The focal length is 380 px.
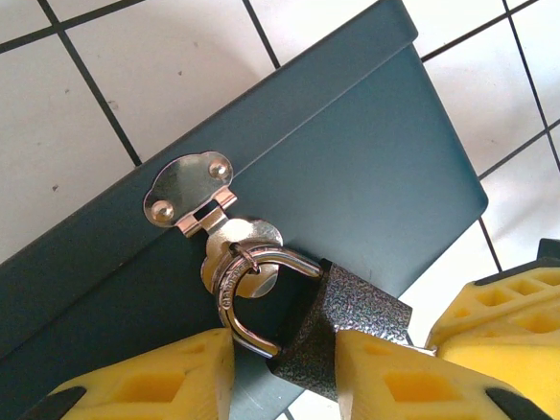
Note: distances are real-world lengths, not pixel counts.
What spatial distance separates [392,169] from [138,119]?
0.147 m

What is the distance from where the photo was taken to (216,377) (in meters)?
0.074

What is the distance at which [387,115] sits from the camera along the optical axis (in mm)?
110

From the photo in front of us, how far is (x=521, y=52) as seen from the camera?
30.3 centimetres

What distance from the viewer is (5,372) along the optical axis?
7.9 centimetres

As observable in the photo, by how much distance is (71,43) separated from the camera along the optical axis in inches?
7.48

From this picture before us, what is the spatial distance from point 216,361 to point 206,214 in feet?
0.111

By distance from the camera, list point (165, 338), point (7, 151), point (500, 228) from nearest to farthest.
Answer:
1. point (165, 338)
2. point (7, 151)
3. point (500, 228)

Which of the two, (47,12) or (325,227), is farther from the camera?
(47,12)

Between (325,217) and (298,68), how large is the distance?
4.0 cm

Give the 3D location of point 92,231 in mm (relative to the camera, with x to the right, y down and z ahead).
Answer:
(-41, 5, 82)

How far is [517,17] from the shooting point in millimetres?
299

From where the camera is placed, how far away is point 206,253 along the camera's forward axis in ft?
0.303

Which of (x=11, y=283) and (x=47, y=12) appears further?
(x=47, y=12)

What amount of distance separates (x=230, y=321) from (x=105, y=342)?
0.095ft

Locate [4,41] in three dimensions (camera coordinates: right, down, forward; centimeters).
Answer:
(-13.3, -8.1, 18.0)

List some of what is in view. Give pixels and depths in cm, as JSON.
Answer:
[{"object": "hasp", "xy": [189, 191], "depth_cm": 8.8}, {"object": "tiled bench", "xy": [165, 64], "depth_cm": 20.7}, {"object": "dark box", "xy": [357, 151], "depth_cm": 10.6}]

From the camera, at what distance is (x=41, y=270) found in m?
0.079
